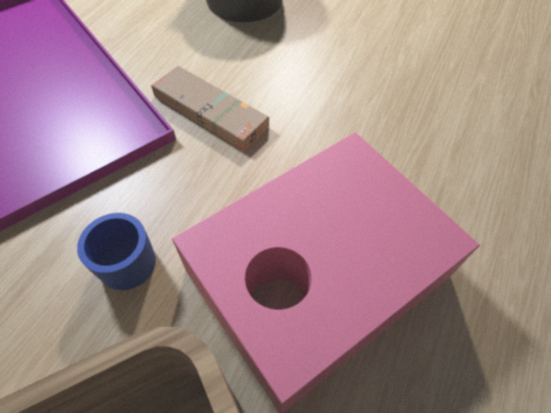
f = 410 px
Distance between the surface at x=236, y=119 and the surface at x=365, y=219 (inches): 5.6 inches
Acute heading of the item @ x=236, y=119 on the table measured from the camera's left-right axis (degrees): 37 deg
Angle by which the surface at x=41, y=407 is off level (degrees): 90 deg
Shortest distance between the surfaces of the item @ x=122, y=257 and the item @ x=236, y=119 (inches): 4.0 inches
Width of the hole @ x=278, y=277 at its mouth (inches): 1.4 inches
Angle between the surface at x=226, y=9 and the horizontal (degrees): 81 deg
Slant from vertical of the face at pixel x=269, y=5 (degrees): 10 deg
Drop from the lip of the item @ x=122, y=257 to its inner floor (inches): 1.0 inches
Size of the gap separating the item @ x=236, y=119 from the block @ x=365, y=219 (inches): 2.4 inches
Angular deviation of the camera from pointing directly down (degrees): 32 deg
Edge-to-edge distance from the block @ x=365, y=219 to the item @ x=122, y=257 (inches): 0.8 inches
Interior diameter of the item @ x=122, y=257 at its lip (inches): 1.3 inches
